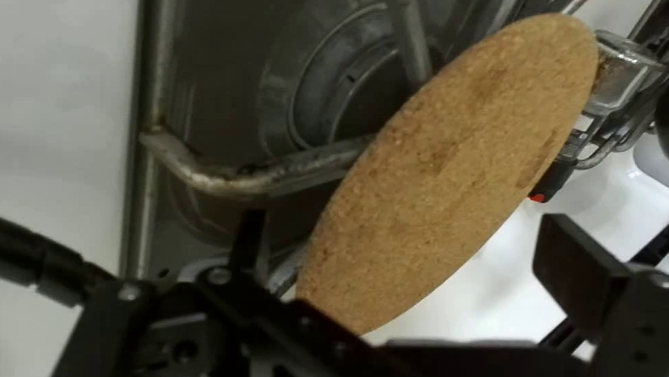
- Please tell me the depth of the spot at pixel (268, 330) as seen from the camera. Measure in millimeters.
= 89
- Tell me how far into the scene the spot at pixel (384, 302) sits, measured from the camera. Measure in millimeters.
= 258
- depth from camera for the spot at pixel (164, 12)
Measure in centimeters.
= 12.5
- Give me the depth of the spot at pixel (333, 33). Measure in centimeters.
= 19.3
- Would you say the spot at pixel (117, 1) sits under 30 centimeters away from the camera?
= yes
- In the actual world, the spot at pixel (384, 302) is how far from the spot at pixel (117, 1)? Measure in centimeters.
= 19.2
